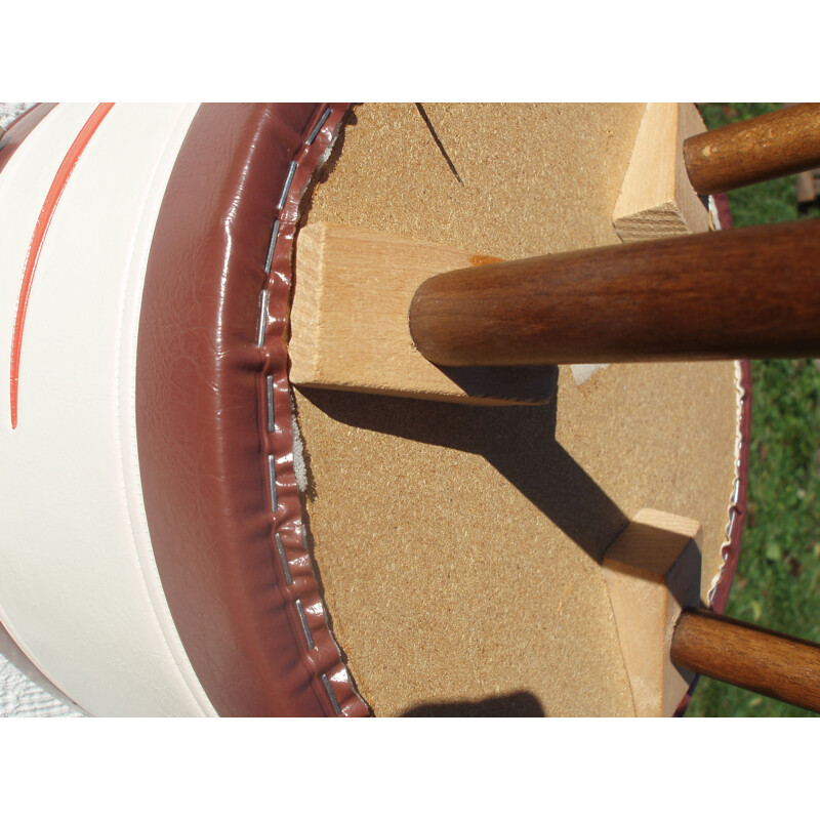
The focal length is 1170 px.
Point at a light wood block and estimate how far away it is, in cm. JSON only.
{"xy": [378, 322], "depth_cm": 45.0}
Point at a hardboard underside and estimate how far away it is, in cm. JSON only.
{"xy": [499, 481], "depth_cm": 53.5}
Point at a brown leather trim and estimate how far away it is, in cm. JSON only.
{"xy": [231, 415], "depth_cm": 43.7}
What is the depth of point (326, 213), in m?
0.47
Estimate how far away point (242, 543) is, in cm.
43.9
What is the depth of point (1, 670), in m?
0.62
